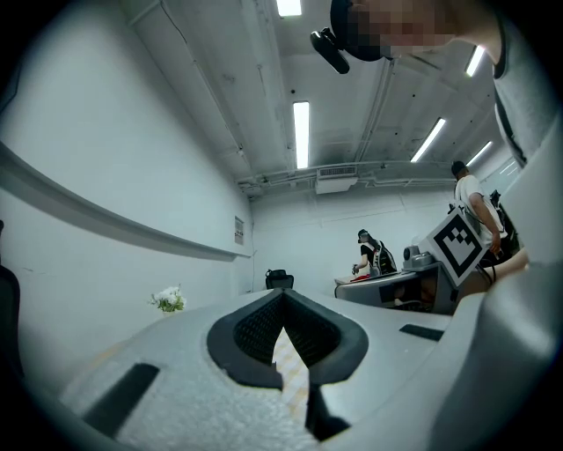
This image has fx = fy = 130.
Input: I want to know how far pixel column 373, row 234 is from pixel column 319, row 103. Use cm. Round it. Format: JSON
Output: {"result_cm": 290}
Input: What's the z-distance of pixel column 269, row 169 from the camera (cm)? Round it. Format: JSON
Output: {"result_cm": 284}
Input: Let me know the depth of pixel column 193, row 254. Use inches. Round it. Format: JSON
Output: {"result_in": 57}
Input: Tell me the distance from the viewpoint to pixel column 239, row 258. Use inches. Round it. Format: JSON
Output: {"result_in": 99}
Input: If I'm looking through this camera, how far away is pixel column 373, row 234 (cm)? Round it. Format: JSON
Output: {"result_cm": 274}
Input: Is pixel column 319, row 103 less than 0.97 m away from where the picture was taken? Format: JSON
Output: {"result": false}
